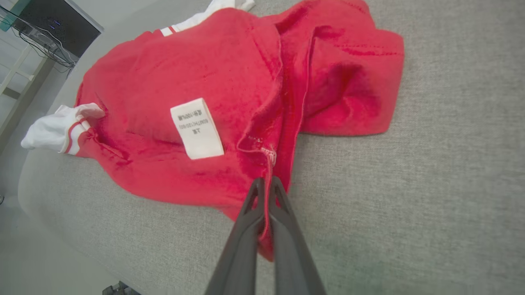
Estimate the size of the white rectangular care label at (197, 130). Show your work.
Physical size ~ 3.7 cm
Endpoints: (186, 103), (208, 157)
Size in the image = sqrt((208 - 186)**2 + (157 - 103)**2) = 58 px
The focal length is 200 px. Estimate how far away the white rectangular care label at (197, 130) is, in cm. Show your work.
Distance from the camera = focal length * physical size / size in the image = 200 * 3.7 / 58 = 12.8 cm
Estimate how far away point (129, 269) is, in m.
0.173
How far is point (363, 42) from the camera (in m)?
0.115
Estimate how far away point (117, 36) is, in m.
0.386
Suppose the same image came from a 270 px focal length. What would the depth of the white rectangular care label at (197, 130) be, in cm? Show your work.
Distance from the camera = focal length * physical size / size in the image = 270 * 3.7 / 58 = 17.2 cm
